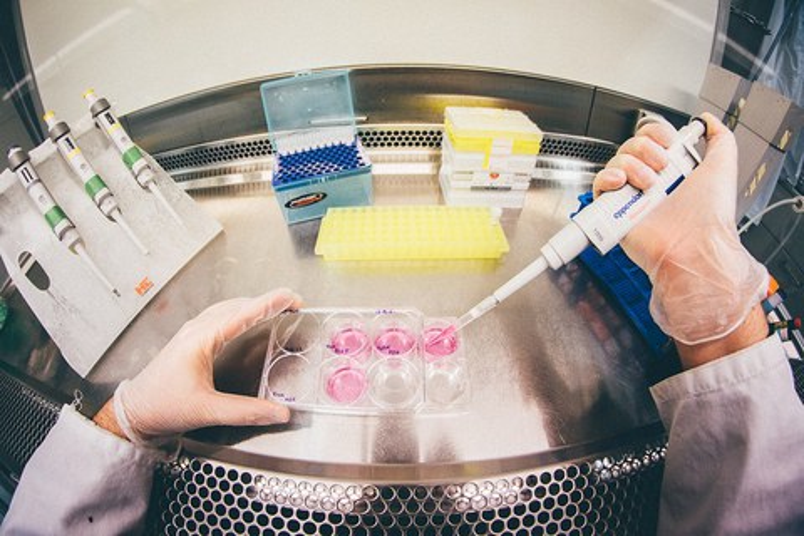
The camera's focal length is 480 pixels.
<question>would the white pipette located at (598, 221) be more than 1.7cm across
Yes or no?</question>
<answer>yes</answer>
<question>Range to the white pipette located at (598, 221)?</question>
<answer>Looks like 37.0cm.</answer>
